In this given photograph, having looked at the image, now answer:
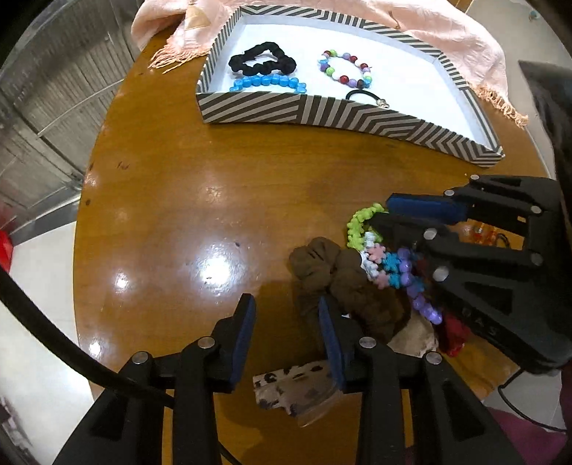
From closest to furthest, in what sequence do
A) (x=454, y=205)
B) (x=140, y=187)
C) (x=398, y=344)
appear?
1. (x=454, y=205)
2. (x=398, y=344)
3. (x=140, y=187)

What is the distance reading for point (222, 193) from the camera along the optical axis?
0.156 metres

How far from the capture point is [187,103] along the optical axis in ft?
0.591

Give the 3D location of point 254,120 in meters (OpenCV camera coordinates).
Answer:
(-0.026, -0.092, 0.167)

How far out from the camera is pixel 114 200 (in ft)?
0.491

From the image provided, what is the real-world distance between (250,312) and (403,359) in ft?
0.236

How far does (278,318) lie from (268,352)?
24 millimetres

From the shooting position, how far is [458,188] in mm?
115

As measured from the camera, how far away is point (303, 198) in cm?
15.9

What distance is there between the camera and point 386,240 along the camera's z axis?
14.3 cm

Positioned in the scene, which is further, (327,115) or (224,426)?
(327,115)

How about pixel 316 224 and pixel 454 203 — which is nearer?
pixel 454 203

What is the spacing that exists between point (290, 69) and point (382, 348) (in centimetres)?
23.9

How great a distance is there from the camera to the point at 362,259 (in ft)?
0.456

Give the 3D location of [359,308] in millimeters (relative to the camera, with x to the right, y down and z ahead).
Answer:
(43, 44, 122)

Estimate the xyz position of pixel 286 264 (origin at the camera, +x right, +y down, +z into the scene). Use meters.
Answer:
(0.000, 0.021, 0.146)

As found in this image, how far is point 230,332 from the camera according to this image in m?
0.085

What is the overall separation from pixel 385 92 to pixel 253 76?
143 millimetres

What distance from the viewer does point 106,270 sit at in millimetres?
134

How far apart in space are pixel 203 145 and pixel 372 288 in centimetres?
16.7

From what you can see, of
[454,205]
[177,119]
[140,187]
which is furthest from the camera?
[177,119]

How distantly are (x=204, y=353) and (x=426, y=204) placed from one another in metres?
0.145

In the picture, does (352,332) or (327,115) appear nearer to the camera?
(352,332)
